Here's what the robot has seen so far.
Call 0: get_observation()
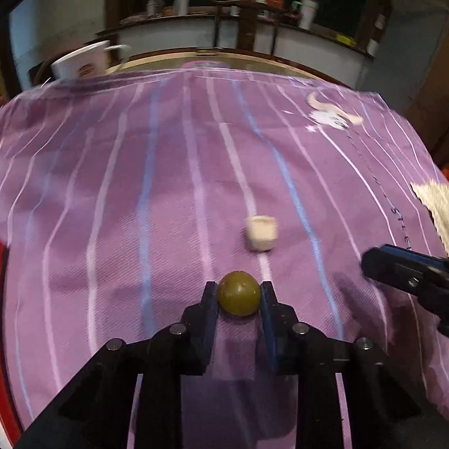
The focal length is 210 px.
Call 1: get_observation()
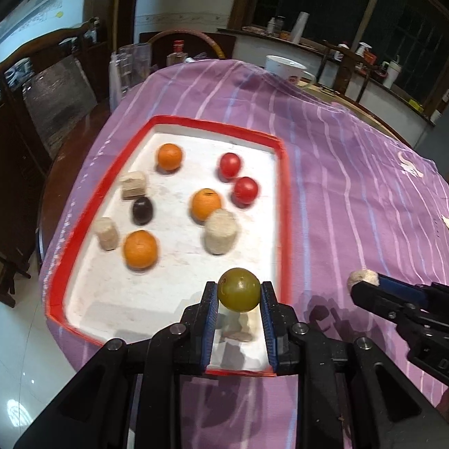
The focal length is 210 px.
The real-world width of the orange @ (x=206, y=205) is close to 1.4 in.
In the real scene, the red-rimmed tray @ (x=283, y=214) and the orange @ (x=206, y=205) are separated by 3.3 in, point to point.
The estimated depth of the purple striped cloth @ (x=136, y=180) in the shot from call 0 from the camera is 6.6 in.
